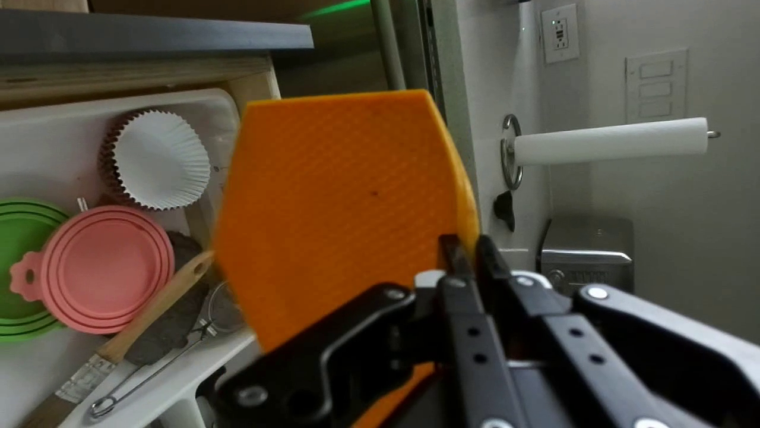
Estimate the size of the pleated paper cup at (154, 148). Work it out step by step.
Physical size ≈ 7.3 cm
Opposite edges: (154, 109), (154, 210)
Apparent size = 210 - 109 = 101 px
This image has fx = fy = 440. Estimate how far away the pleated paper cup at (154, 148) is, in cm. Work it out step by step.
Depth = focal length × physical size / apparent size = 440 × 7.3 / 101 = 31.8 cm
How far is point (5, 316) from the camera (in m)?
0.267
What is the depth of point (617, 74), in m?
1.012
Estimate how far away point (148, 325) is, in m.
0.328
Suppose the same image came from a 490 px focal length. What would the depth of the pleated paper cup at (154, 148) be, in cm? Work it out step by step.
Depth = focal length × physical size / apparent size = 490 × 7.3 / 101 = 35.4 cm
